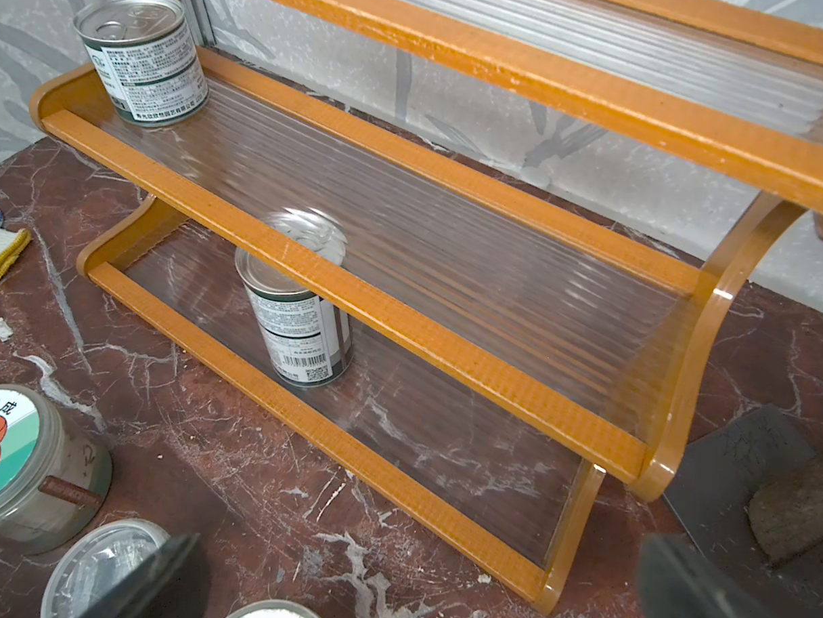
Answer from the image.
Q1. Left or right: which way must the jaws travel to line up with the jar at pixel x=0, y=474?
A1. left

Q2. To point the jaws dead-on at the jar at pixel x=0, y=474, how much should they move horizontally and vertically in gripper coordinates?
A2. left 25.7 cm / down 12.7 cm

